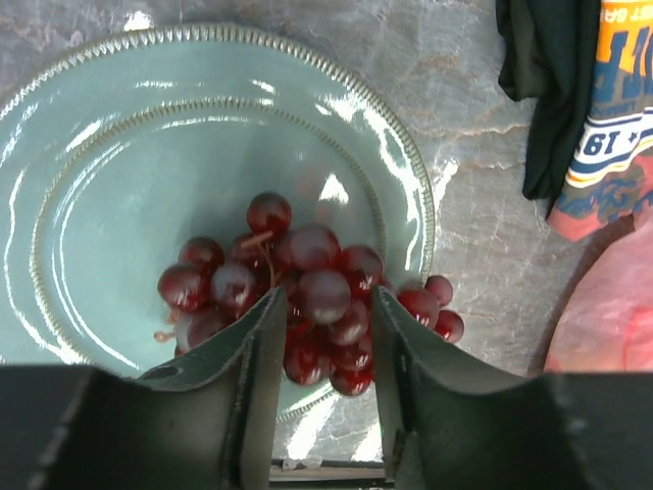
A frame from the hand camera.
(1) please estimate depth for the grapes at (x=306, y=291)
Answer in m. No need to be exact.
Solution: approx. 0.15 meters
(2) From the camera's point of view, which is nearer: pixel (x=469, y=191) or the plate at (x=92, y=153)?
Solution: the plate at (x=92, y=153)
(3) camera to pixel (x=186, y=18) distance pls
Answer in m. No need to be exact.
Solution: approx. 0.16 meters
(4) Measure how much further back pixel (x=423, y=23) is relative to pixel (x=309, y=263). Answer in m. No need to be exact.
Solution: approx. 0.03 meters
(5) Estimate how far from the lens pixel (x=617, y=134) is. Answer in m. No need to be exact.
Solution: approx. 0.20 meters
(6) the depth at pixel (x=59, y=155) (m)? No need to be exact.
Solution: approx. 0.16 meters
